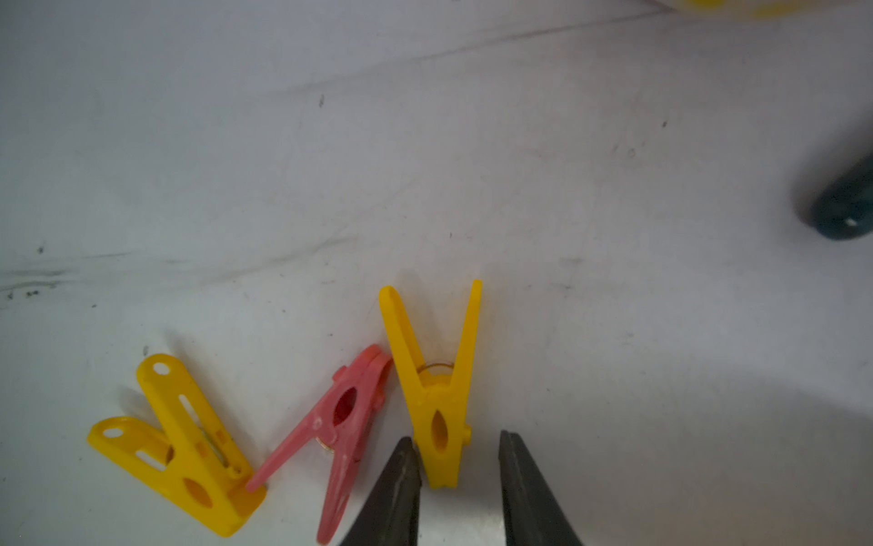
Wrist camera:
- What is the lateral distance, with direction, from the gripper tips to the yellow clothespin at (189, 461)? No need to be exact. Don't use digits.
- Eight centimetres left
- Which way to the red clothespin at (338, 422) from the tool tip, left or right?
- Left
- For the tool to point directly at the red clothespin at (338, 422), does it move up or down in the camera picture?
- Up
